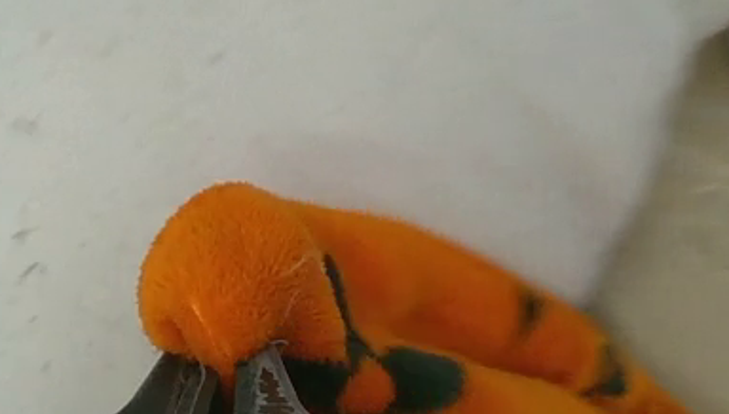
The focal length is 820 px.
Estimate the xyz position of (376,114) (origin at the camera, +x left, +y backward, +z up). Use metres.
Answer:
(-0.002, -0.186, 0.021)

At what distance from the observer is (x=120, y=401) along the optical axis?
0.171 meters

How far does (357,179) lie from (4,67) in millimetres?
83

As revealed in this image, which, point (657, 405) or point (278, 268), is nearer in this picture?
point (278, 268)

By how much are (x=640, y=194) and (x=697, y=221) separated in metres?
0.108

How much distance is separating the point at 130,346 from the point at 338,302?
0.049 meters

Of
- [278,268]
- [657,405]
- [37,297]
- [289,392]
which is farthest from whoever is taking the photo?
[657,405]

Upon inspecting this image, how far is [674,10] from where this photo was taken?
22.6cm

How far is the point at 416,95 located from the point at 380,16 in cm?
2.0

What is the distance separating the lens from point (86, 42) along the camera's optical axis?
0.176 m

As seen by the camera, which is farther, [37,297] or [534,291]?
[534,291]

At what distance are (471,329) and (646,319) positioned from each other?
17.6 centimetres

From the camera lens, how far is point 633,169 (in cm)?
23.7

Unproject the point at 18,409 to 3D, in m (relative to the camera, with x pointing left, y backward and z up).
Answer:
(0.074, -0.166, -0.043)

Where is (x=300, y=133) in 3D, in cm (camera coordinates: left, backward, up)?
(1.5, -18.2, 1.6)

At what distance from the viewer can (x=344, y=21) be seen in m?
0.184

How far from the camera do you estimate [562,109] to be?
20.7cm

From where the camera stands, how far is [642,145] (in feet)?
0.774

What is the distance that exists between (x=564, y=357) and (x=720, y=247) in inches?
6.01

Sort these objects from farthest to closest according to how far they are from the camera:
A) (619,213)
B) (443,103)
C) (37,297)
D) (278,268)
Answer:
(619,213) → (443,103) → (37,297) → (278,268)

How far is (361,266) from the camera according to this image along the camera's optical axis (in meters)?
0.171

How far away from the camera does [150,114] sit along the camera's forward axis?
0.176 m

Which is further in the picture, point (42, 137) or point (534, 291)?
point (534, 291)
